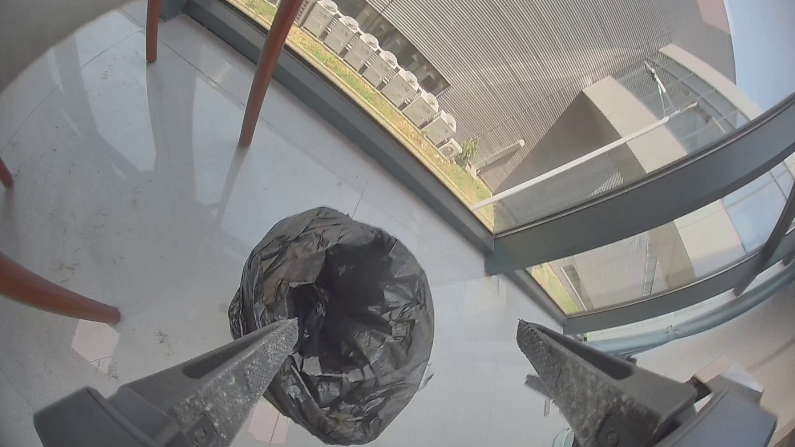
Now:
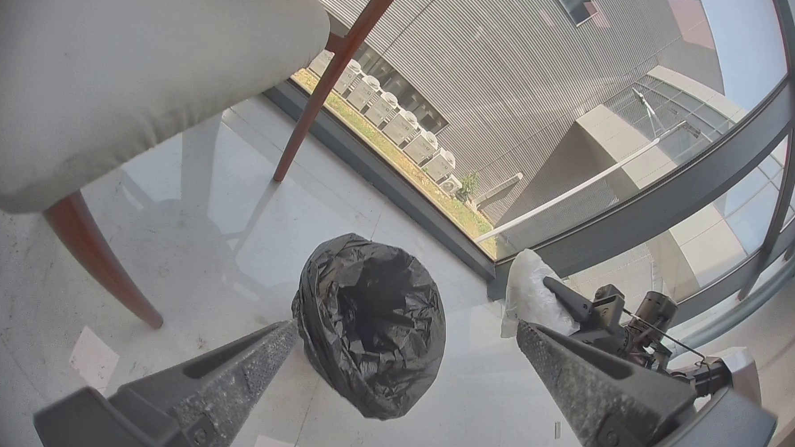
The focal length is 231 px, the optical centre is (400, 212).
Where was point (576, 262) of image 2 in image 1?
[576, 243]
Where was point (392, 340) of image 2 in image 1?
[362, 351]
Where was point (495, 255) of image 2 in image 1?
[494, 227]
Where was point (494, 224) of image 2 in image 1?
[493, 190]
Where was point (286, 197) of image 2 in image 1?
[254, 164]
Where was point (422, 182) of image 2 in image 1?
[422, 145]
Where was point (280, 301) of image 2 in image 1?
hidden
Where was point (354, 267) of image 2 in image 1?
[313, 259]
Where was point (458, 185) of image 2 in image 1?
[458, 149]
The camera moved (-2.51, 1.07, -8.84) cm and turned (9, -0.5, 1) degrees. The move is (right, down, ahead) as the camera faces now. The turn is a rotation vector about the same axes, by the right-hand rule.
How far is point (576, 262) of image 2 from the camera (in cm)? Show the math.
Match in image 1: (576, 243)
Lens distortion: too large to triangulate
Depth by eye ~ 75.4 cm
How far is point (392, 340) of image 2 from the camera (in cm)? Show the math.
Match in image 1: (362, 351)
Lens distortion: too large to triangulate
Depth by eye ~ 28.8 cm
